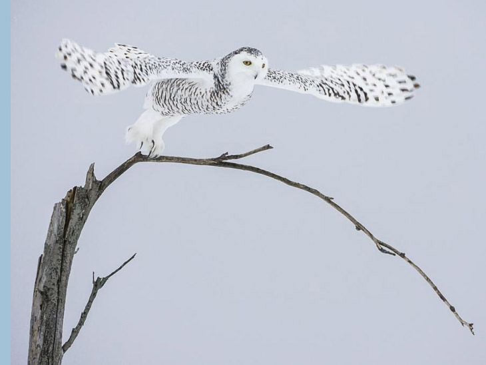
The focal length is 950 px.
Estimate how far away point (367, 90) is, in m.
3.678
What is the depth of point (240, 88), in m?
3.399
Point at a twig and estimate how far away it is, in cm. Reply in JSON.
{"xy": [289, 182], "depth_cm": 349.7}
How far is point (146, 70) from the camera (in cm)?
333.1
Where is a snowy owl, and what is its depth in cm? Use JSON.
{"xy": [218, 84], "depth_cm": 341.3}
